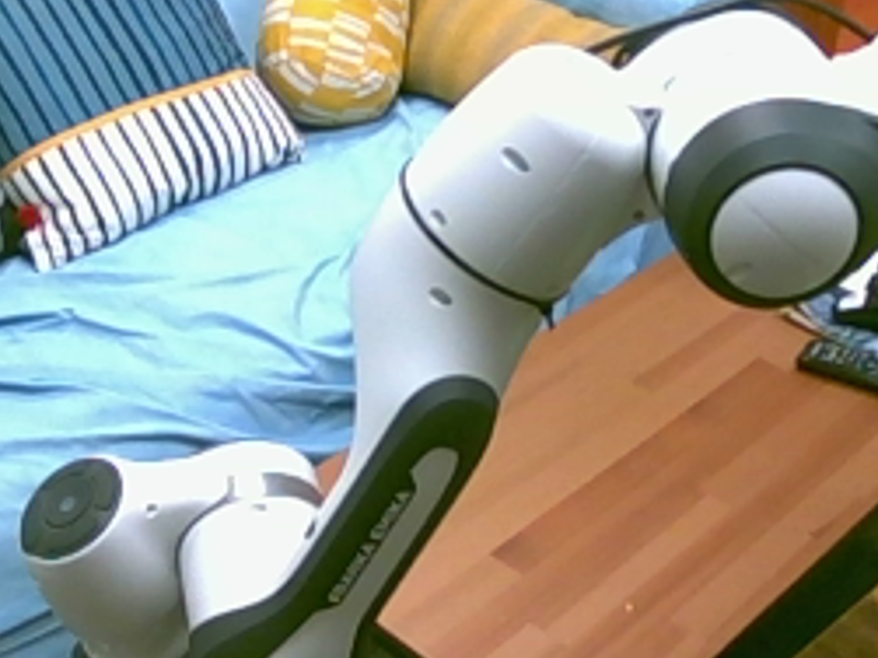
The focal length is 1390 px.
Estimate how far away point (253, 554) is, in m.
0.803
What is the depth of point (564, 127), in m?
0.702
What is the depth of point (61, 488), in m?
0.818
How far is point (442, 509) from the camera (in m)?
0.771
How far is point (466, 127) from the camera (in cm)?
72.3
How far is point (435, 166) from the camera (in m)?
0.732
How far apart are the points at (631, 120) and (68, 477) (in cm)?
39.1
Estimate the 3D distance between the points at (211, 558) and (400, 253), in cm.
22.0
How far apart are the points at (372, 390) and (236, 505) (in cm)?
13.8
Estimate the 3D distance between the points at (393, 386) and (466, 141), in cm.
13.5
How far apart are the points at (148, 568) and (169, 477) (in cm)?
5.5
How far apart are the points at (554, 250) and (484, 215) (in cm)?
4.3
